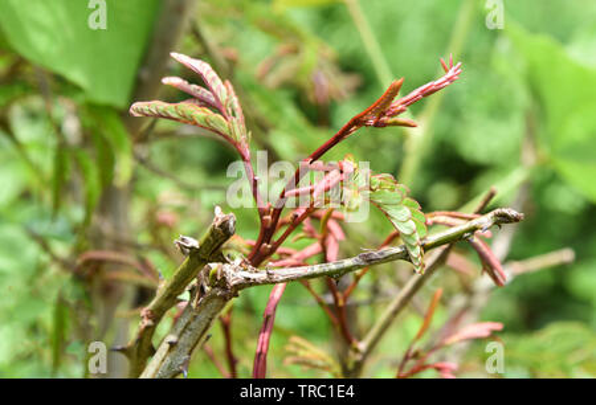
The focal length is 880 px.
To grasp the pink-tinged leaf at (183, 114), what opening width is needed?
Something like 0.006 m.
the depth at the pink-tinged leaf at (183, 114)?
Roughly 0.249 m from the viewpoint.
What size is the pink-tinged leaf at (183, 114) along its longest edge?
0.027 m.
